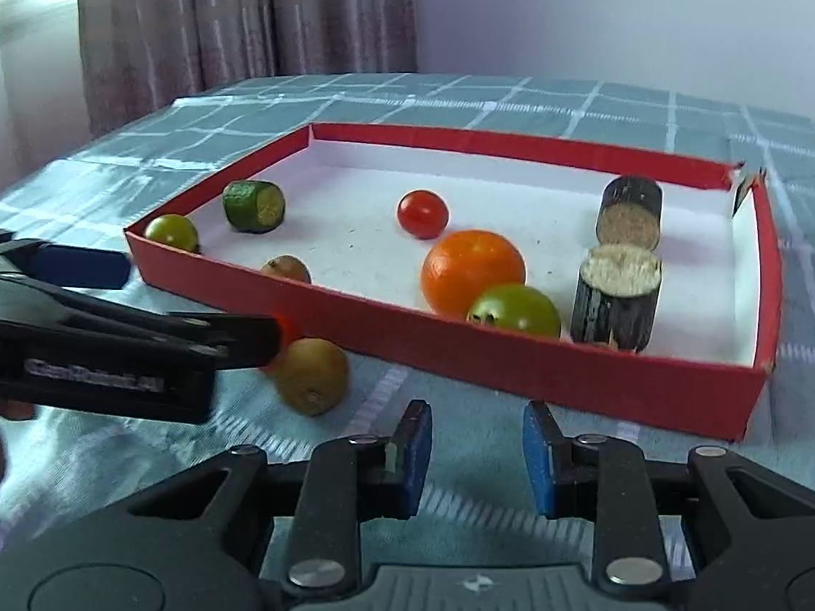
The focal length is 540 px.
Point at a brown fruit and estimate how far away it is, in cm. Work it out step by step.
Position in the image: (311, 372)
Edge pixels: (286, 348), (339, 401)
Size in the image = √((339 - 286)² + (401 - 348)²) = 75 px
True size ≈ 2.7 cm
Distance = focal length · true size / size in the image = 540 · 2.7 / 75 = 19.4 cm
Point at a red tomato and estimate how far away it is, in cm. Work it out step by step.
Position in the image: (424, 215)
Edge pixels: (406, 231), (439, 197)
Size in the image = √((439 - 406)² + (231 - 197)²) = 47 px
True size ≈ 2.5 cm
Distance = focal length · true size / size in the image = 540 · 2.5 / 47 = 28.7 cm
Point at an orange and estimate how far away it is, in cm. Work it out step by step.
Position in the image: (464, 264)
Edge pixels: (423, 295), (511, 244)
Size in the image = √((511 - 423)² + (295 - 244)²) = 102 px
True size ≈ 4.3 cm
Distance = focal length · true size / size in the image = 540 · 4.3 / 102 = 22.8 cm
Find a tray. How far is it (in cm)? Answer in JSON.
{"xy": [701, 372], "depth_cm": 15.8}
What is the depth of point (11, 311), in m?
0.095
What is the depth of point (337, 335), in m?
0.213
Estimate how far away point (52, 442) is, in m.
0.164
